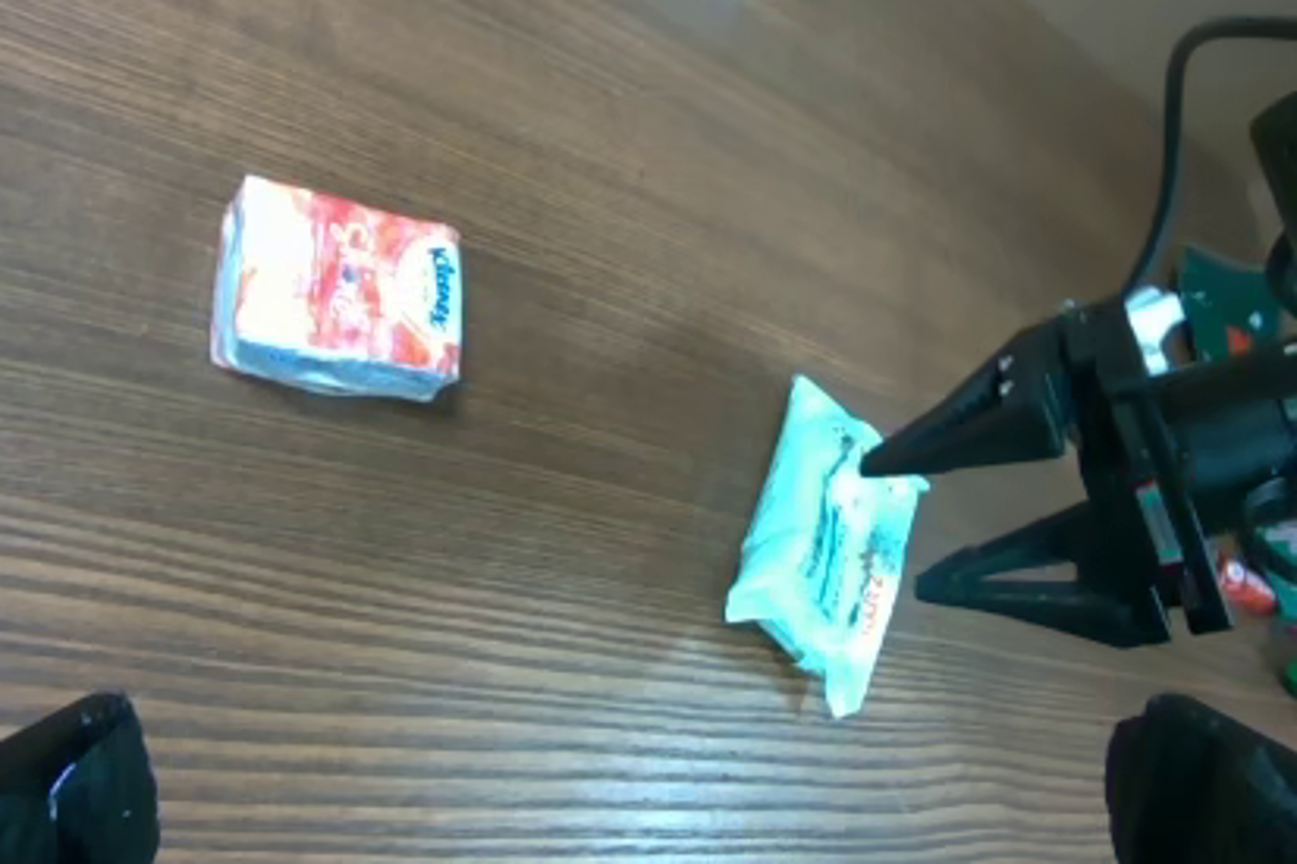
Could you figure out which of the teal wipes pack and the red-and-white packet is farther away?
The teal wipes pack.
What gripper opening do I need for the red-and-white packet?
~72 mm.
